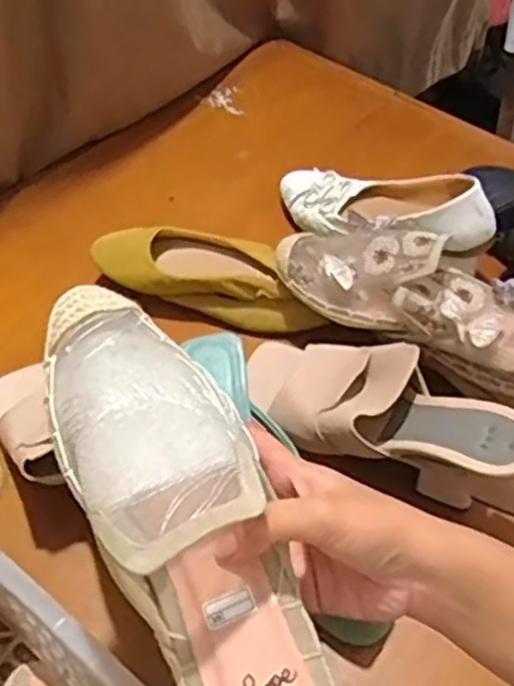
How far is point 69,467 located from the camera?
370 mm

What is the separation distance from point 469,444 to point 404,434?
55 mm

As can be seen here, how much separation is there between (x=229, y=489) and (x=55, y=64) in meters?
0.655

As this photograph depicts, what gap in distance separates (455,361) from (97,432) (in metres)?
0.389

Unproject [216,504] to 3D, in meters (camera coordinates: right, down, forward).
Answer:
(-0.017, 0.069, 0.327)

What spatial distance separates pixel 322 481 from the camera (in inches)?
14.82

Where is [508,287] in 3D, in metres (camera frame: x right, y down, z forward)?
(0.216, -0.048, 0.627)

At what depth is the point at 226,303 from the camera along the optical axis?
2.449 ft

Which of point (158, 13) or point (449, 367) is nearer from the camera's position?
point (449, 367)

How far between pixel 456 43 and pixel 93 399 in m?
1.044

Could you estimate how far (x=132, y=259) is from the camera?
0.749 meters

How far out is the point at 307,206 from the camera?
0.820 meters

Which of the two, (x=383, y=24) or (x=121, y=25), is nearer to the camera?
(x=121, y=25)

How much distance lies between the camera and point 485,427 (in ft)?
1.774

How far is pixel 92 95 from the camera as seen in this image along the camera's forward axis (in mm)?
887

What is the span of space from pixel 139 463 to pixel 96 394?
0.154ft

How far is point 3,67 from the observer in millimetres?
789

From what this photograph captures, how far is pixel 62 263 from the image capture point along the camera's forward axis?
0.841 metres

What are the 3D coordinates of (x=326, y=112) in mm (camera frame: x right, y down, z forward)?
(96, -318, 998)

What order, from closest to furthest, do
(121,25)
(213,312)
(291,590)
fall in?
(291,590) → (213,312) → (121,25)

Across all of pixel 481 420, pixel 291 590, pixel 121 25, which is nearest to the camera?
pixel 291 590

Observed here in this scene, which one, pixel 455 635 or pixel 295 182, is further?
pixel 295 182

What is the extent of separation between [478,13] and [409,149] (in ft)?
1.247
